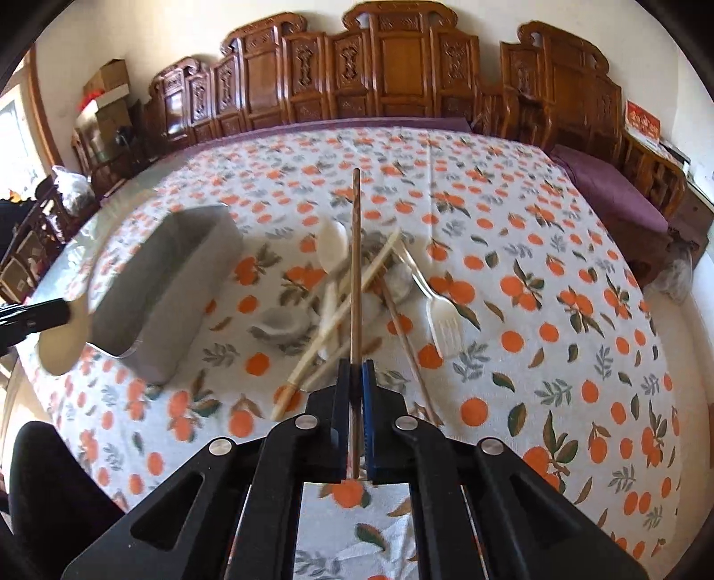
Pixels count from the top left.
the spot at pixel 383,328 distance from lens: 8.7 inches
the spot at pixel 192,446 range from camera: 6.4 inches
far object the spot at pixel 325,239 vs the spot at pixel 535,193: the spot at pixel 535,193
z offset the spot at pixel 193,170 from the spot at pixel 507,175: 7.4 inches
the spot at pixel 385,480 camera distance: 2.6 inches
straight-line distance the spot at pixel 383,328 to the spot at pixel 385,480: 6.2 inches
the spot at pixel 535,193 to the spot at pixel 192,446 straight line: 21.0 inches
